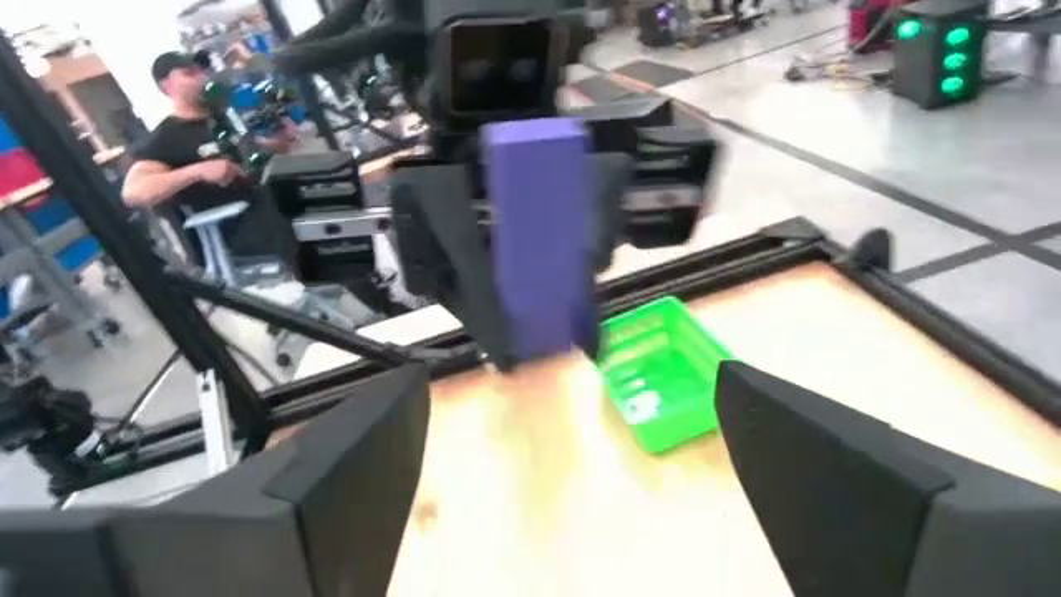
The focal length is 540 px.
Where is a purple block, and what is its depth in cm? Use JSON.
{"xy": [536, 150], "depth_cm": 14.3}
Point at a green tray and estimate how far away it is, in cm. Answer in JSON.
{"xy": [660, 362], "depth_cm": 56.0}
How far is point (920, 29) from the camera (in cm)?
276.4
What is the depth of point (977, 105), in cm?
273.2
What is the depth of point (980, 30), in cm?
263.0
